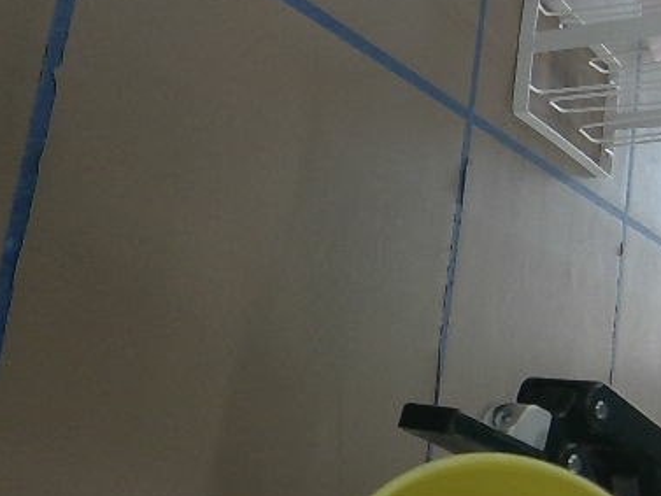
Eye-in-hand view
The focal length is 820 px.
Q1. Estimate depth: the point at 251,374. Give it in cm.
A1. 48.0 cm

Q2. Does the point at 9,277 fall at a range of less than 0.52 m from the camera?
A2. yes

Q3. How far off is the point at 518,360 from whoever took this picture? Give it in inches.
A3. 30.6 in

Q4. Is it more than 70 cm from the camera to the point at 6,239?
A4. no

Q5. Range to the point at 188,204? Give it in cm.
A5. 43.4 cm

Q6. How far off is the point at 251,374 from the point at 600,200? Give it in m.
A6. 0.588 m

